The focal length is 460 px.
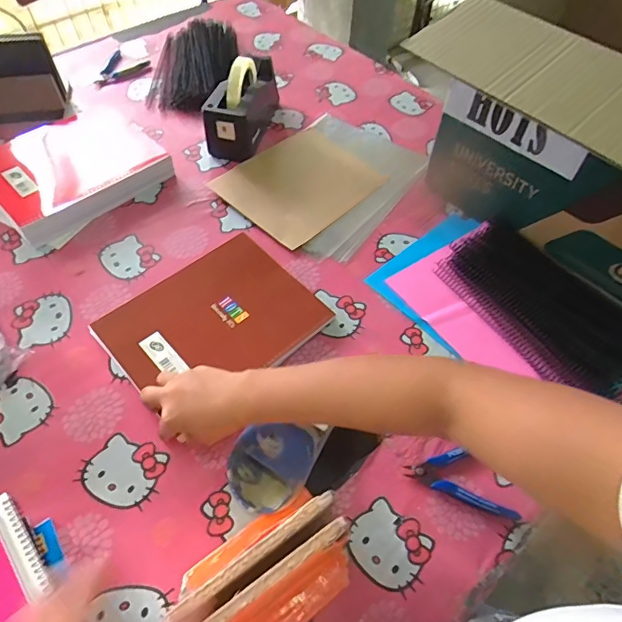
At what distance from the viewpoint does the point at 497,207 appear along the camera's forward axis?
2.373 ft

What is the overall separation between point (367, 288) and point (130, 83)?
699 millimetres

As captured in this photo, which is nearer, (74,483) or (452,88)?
(74,483)

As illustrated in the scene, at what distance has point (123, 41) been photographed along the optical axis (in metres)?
1.050

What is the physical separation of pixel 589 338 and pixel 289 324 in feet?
1.293

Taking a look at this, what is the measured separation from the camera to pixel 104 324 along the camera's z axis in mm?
598

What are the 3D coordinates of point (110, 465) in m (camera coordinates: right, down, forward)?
(-0.222, 0.171, 0.514)

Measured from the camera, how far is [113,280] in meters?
0.662

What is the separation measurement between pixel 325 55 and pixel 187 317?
0.765 meters

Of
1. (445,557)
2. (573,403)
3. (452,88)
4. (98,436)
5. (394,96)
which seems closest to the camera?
(573,403)

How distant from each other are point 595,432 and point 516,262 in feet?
1.449

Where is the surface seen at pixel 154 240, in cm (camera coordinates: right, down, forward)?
(-23.8, -10.8, 70.7)

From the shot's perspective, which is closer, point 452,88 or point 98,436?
point 98,436

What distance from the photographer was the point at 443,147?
74.2cm

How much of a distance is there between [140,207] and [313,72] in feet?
1.724

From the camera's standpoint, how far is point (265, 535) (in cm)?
38.4

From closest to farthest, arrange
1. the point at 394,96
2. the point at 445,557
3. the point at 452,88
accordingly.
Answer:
the point at 445,557 → the point at 452,88 → the point at 394,96

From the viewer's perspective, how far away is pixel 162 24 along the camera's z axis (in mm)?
1110

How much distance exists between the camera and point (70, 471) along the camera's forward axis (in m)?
0.508

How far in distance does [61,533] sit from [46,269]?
0.370 meters

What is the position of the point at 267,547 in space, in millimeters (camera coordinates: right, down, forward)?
(-36, 193, 378)

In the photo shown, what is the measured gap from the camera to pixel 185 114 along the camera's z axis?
88.5 centimetres

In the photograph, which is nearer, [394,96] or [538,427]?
[538,427]
